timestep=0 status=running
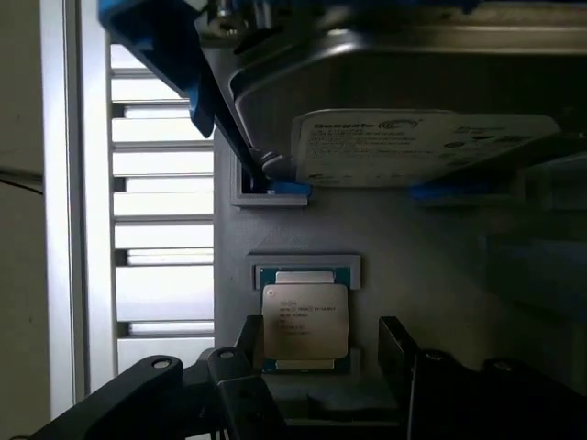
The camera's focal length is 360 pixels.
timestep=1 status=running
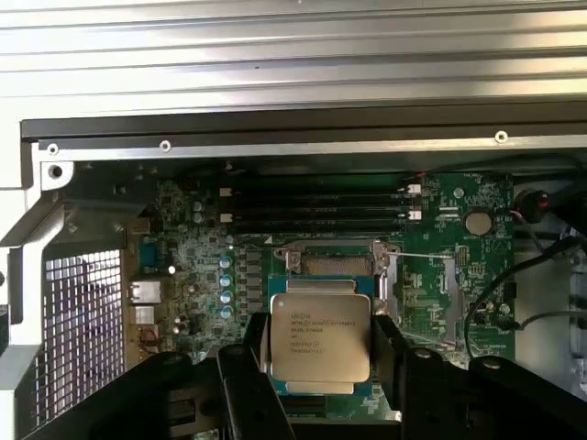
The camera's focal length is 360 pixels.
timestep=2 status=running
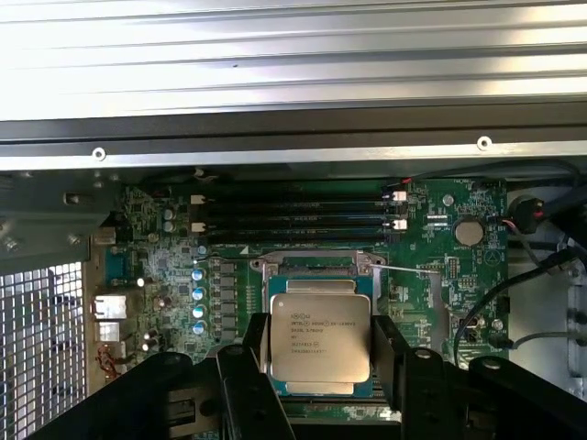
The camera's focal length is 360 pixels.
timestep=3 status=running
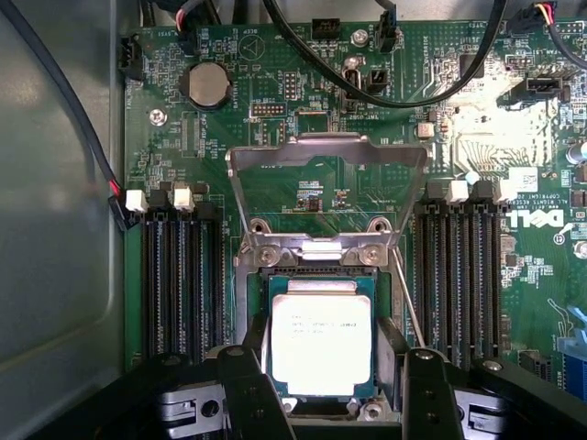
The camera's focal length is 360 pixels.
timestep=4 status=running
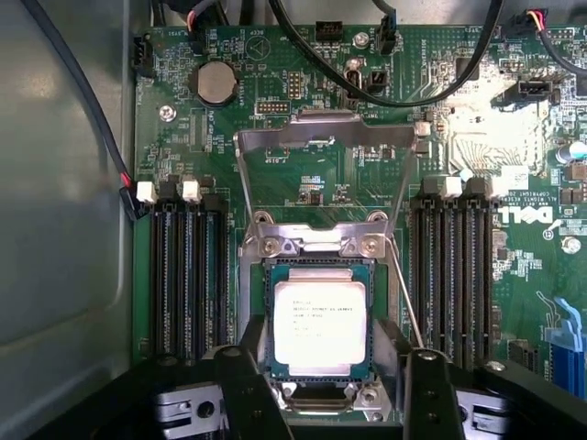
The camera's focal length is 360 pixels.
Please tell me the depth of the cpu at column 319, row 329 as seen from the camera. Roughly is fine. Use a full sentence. From the lens, the cpu at column 319, row 329 is about 166 millimetres away.
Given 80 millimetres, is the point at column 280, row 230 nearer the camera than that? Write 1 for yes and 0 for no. 0
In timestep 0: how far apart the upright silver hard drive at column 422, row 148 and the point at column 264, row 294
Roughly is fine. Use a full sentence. The direct distance between the upright silver hard drive at column 422, row 148 and the point at column 264, row 294 works out to 105 millimetres.
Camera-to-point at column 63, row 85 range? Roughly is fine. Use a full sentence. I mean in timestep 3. The point at column 63, row 85 sits 127 millimetres from the camera.
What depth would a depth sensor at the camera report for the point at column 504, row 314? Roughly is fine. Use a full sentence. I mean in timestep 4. The distance between the lens and the point at column 504, row 314 is 173 millimetres.
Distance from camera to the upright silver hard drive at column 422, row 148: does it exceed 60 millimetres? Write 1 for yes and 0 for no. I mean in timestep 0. 1
